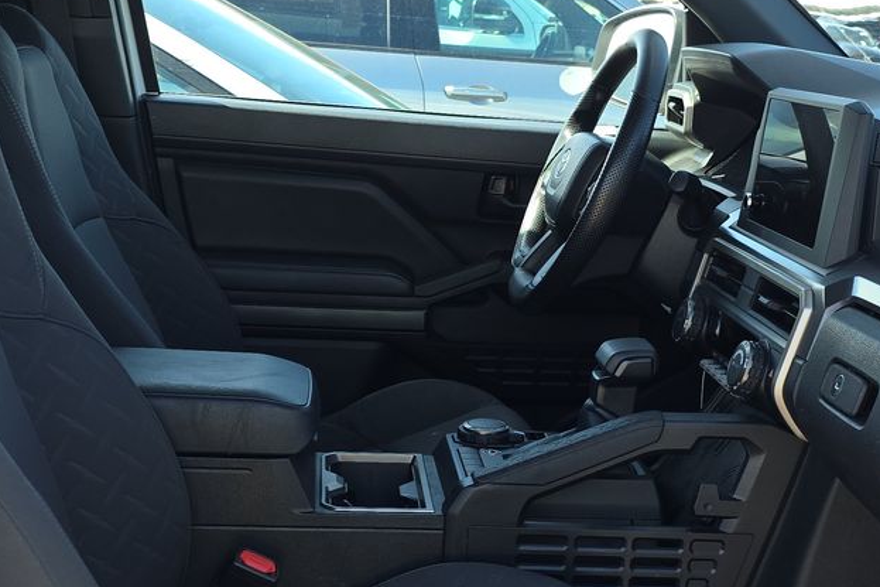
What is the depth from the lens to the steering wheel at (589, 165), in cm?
191.7
